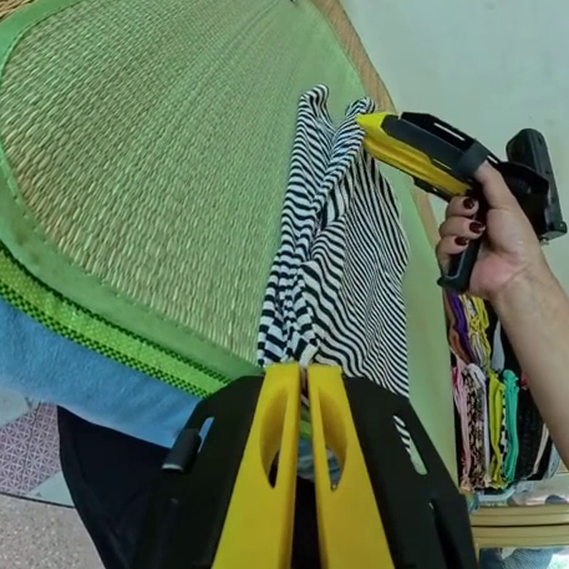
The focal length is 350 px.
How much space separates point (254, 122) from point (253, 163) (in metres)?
0.059

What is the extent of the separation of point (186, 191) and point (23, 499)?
0.809 m

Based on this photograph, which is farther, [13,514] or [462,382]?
[462,382]

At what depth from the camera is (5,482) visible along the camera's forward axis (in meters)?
0.550

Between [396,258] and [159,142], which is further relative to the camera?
[396,258]

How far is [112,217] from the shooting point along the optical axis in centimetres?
18.6

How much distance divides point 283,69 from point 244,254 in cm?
35.6

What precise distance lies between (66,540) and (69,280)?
85.4 centimetres

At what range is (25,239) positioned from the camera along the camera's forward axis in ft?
0.448

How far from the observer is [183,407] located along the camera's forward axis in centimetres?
22.1

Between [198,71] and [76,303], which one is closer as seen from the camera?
[76,303]

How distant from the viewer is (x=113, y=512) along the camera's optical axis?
275 mm

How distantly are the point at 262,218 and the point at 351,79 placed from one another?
0.798 meters

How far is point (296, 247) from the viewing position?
0.328 m

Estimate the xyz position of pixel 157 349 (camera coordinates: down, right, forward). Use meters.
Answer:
(0.034, -0.072, 0.190)

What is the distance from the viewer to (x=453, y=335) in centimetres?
137.0

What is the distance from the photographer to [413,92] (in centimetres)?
137.3

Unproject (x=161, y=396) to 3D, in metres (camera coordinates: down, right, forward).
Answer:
(0.067, -0.079, 0.206)

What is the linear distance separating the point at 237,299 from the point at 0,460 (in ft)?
2.476

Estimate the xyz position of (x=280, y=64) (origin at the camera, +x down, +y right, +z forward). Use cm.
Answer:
(-32.6, -0.9, 47.8)

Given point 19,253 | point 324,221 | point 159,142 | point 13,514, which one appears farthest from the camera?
point 13,514

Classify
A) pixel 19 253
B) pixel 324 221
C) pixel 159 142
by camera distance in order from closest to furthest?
1. pixel 19 253
2. pixel 159 142
3. pixel 324 221

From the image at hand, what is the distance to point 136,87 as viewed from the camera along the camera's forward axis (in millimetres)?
223
